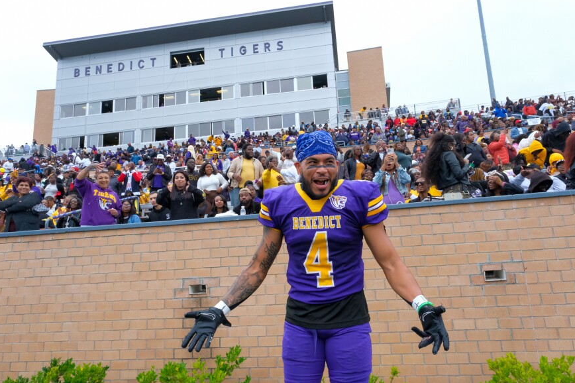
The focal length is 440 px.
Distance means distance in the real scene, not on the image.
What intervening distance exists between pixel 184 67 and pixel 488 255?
36.0 metres

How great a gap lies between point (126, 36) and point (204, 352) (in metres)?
37.1

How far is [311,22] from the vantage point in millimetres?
35817

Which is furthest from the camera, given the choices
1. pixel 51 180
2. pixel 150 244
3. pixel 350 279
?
pixel 51 180

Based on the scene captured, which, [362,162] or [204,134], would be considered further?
[204,134]

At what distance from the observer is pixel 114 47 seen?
1519 inches

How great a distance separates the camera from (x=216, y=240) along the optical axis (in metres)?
6.32

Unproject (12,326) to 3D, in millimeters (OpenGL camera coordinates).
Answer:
(-4106, -2016, -6621)

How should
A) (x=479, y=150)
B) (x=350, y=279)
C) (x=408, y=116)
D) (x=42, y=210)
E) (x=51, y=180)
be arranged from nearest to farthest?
(x=350, y=279)
(x=42, y=210)
(x=479, y=150)
(x=51, y=180)
(x=408, y=116)

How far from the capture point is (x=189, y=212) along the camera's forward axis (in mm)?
7283

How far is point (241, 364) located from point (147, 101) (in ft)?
116

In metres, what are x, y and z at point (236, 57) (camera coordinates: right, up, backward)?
(-4.23, 11.21, -36.90)

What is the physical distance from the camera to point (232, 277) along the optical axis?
6.17m

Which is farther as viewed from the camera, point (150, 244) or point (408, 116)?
point (408, 116)

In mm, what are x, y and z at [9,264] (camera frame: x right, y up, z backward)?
(-4326, -1129, -6890)

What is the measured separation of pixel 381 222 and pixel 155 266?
437 centimetres

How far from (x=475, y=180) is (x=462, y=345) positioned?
3.16m

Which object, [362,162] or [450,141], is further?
[362,162]

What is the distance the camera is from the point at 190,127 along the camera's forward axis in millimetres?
36954

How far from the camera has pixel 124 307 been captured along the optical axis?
6338 millimetres

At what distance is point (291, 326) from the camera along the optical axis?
2.88 m

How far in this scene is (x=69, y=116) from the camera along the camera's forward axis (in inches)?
1542

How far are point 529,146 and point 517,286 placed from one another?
18.8 feet
